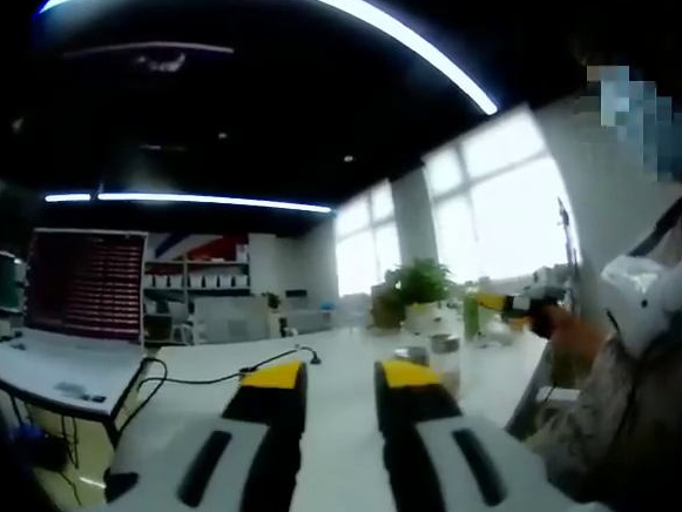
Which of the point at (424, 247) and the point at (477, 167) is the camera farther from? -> the point at (424, 247)
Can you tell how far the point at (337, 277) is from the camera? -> ~4963 mm
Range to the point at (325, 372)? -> ~624 mm
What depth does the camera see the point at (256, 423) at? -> ~59 mm
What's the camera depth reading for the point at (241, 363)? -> ~732 mm
